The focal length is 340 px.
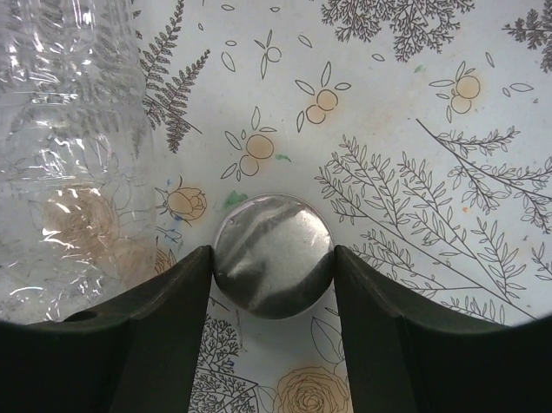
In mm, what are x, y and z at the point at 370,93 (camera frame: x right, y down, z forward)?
(42, -50, 151)

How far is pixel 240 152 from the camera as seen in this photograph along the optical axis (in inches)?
6.26

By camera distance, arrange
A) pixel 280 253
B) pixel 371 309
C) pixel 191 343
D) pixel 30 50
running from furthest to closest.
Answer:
pixel 30 50 > pixel 280 253 > pixel 191 343 > pixel 371 309

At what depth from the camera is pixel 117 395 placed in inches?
2.53

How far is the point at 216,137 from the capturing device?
0.159 meters

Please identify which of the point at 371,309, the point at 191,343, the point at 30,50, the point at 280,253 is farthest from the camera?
the point at 30,50

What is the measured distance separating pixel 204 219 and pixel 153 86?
6.7 centimetres

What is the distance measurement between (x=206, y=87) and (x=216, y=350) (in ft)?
0.419

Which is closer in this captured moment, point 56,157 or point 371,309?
point 371,309

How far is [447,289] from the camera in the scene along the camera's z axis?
157 mm

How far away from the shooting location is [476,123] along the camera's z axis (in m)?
0.149

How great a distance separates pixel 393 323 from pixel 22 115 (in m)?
0.190

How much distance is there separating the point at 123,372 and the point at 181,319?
37 mm

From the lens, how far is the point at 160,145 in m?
0.162

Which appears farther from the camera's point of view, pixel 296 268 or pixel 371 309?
pixel 296 268

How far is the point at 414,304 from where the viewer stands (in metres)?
0.084

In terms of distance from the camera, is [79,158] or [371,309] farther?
[79,158]

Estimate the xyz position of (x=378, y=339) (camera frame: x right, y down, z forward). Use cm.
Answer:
(2.5, 3.3, 8.3)

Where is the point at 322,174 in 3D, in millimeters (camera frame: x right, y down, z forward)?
(21, -14, 157)

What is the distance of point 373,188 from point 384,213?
0.013 meters

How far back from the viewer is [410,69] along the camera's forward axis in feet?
0.489

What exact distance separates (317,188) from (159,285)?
8.5cm

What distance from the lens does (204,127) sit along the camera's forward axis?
0.159 metres
